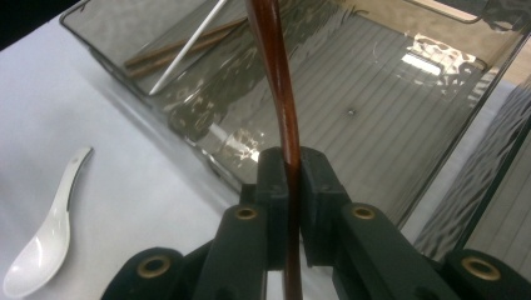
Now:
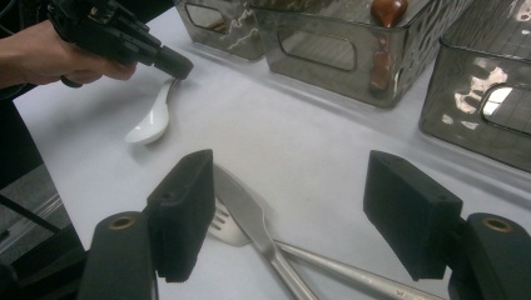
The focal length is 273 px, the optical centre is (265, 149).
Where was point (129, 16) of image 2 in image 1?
out of view
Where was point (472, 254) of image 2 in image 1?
on the gripper
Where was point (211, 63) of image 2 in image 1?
[133, 130]
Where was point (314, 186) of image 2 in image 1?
out of view
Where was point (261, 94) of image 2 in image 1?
[191, 209]
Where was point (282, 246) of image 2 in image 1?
out of view
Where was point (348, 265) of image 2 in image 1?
out of view
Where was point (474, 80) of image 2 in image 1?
out of view
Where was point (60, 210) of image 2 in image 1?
out of view
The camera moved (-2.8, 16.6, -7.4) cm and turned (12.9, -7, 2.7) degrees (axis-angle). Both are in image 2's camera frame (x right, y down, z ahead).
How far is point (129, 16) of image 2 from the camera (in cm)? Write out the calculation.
In image 1: out of view, so can't triangulate
Depth ~ 30.4 cm
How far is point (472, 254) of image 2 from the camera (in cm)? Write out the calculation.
In image 1: it moves with the camera, so can't triangulate
Depth ~ 6.0 cm
